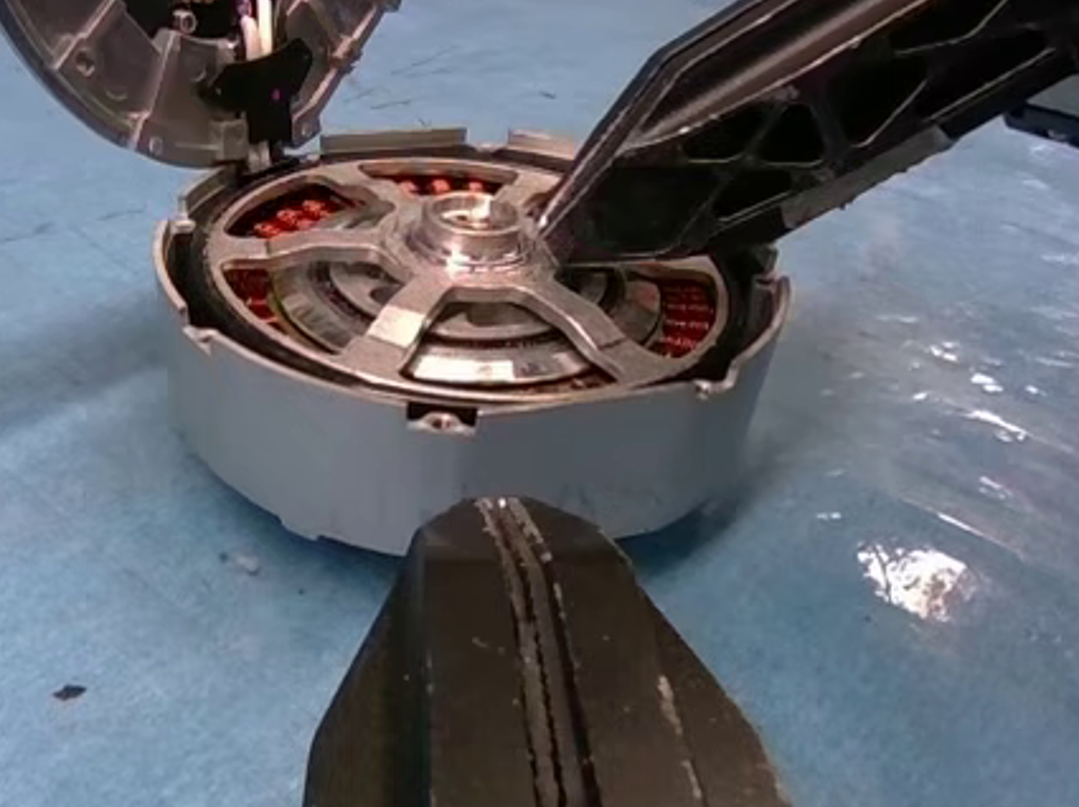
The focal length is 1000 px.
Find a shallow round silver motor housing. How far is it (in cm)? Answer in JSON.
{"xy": [387, 354], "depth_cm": 13.1}
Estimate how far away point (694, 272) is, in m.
0.149
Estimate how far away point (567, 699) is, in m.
0.067
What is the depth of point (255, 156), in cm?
17.0
